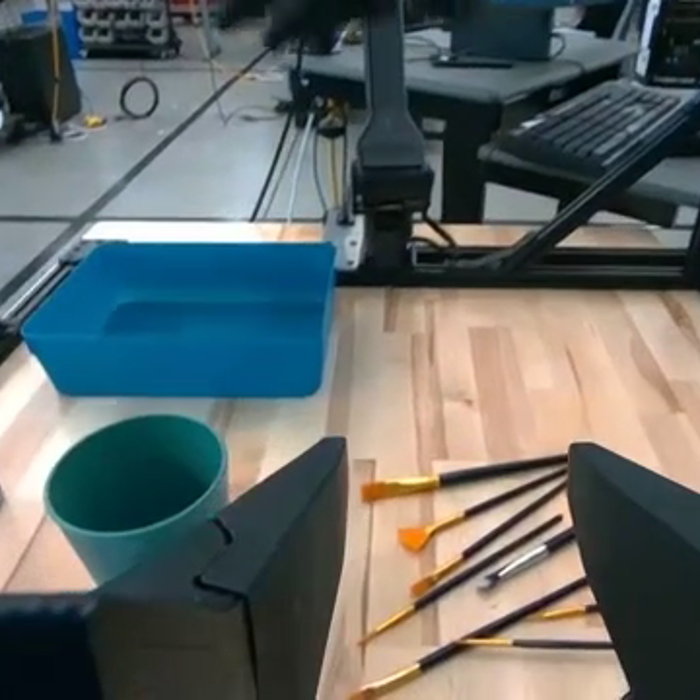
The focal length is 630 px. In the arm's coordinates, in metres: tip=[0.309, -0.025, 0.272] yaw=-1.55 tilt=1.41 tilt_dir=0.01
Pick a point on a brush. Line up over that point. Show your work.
Brush: pixel (417, 535)
Where the gripper would land: below the image
Gap right in the image ≈ 0.006 m
Gap up in the image ≈ 0.228 m
Image right, in the arm's axes = (cos(yaw), sin(yaw)) = (cos(-1.55), sin(-1.55)) = (0.021, -1.000)
Image up, in the arm's axes = (-sin(yaw), cos(yaw)) = (1.000, 0.021)
Move = gap right × image right + gap up × image up = 0.006 × (0.021, -1.000) + 0.228 × (1.000, 0.021) = (0.228, -0.001) m
Goal = tip + move = (0.309, -0.025) + (0.228, -0.001) = (0.537, -0.026) m
Distance to move = √(0.228² + (-0.001)²) = 0.228 m
Lined up to begin with (within 0.02 m)? 0.228 ≥ 0.02, so no
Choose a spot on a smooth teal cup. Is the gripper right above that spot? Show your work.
Smooth teal cup: pixel (139, 477)
Where the gripper would land: below the image
Gap right in the image ≈ -0.154 m
Gap up in the image ≈ 0.186 m
Image right, in the arm's axes = (cos(yaw), sin(yaw)) = (cos(-1.55), sin(-1.55)) = (0.021, -1.000)
Image up, in the arm's axes = (-sin(yaw), cos(yaw)) = (1.000, 0.021)
Move = gap right × image right + gap up × image up = -0.154 × (0.021, -1.000) + 0.186 × (1.000, 0.021) = (0.183, 0.158) m
Goal = tip + move = (0.309, -0.025) + (0.183, 0.158) = (0.492, 0.133) m
Distance to move = √(0.183² + 0.158²) = 0.242 m
Lined up (within 0.02 m)? 0.242 ≥ 0.02, so no
